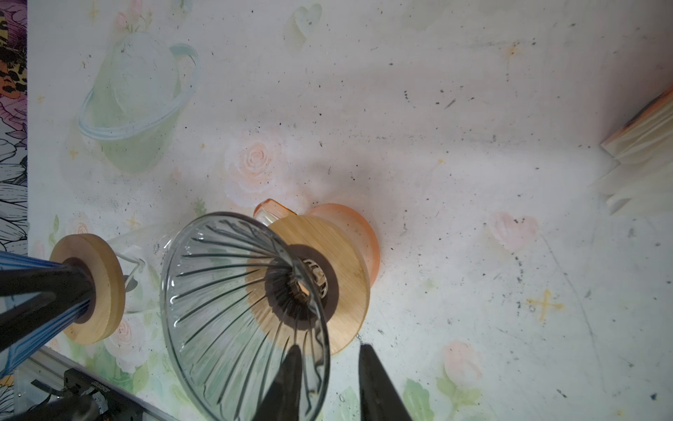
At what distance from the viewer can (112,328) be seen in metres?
0.221

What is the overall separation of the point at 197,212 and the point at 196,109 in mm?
133

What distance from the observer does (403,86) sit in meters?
0.238

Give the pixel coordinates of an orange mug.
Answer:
[364,233]

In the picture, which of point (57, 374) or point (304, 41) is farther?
point (57, 374)

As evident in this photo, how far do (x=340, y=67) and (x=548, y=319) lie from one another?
0.999 feet

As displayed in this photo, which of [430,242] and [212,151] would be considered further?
[212,151]

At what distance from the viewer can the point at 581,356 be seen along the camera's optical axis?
0.667 feet

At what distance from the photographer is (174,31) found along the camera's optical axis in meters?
0.330

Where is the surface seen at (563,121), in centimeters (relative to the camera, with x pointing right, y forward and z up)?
(19.8, 19.9, 8.0)

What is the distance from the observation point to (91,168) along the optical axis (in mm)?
403

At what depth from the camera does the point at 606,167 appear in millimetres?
192

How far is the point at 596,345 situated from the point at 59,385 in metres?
0.833

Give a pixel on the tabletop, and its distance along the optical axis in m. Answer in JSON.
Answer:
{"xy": [473, 91], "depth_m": 0.219}

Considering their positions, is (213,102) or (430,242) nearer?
(430,242)

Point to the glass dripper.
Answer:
(225, 298)

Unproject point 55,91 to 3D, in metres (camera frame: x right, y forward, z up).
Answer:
(-0.493, 0.425, 0.224)

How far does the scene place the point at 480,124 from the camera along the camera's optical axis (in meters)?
0.219

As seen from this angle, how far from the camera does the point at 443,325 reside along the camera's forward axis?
237 mm

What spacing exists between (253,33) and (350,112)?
16.1 cm
